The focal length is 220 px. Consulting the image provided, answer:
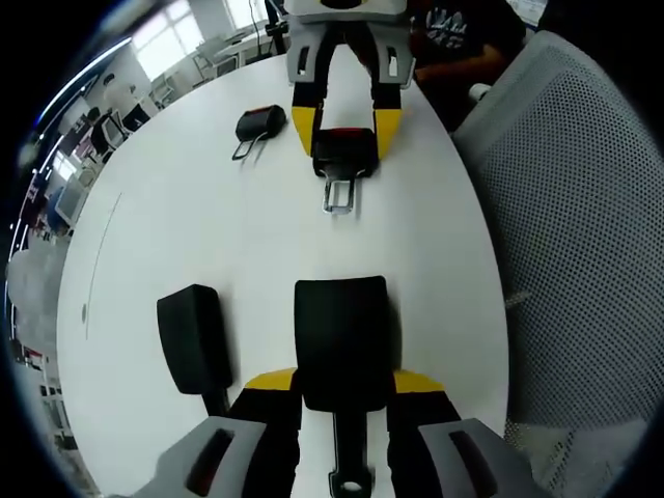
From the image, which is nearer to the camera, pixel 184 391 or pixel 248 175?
pixel 184 391

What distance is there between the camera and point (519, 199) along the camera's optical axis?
0.444 ft

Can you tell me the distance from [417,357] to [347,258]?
8.0 cm

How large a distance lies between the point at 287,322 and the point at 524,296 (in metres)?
0.180

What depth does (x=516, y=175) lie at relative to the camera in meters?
0.133

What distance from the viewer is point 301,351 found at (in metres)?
0.103

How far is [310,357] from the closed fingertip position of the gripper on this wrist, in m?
0.027

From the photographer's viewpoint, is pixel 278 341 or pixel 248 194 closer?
pixel 278 341

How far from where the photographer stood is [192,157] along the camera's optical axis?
0.217m

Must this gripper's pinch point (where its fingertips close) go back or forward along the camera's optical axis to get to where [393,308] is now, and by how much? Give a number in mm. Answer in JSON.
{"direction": "forward", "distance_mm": 20}

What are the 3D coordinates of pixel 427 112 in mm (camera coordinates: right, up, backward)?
(100, 176, -200)

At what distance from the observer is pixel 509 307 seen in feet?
0.459

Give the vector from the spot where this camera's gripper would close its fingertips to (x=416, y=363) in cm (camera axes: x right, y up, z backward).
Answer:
(4.3, -0.5, -0.7)

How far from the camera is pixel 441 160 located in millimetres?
172

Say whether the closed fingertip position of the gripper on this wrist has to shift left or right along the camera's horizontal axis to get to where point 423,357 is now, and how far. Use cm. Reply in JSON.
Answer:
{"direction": "right", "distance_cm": 4.8}

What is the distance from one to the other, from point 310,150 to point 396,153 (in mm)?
77

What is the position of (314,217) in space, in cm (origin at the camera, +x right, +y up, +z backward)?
(-2.1, 3.4, -16.3)

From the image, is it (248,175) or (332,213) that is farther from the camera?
(248,175)

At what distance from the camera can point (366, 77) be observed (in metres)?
0.241

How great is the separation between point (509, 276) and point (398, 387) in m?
0.138

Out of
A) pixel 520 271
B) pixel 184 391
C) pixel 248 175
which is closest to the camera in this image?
pixel 184 391

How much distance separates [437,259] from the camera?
5.63 inches

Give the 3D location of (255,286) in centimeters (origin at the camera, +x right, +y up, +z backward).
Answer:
(-6.2, -1.7, -14.9)

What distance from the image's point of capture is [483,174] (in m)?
0.169

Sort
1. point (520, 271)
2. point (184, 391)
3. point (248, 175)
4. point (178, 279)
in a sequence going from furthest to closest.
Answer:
1. point (248, 175)
2. point (178, 279)
3. point (520, 271)
4. point (184, 391)

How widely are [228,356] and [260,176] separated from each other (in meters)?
0.156

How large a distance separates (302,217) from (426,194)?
0.100 metres
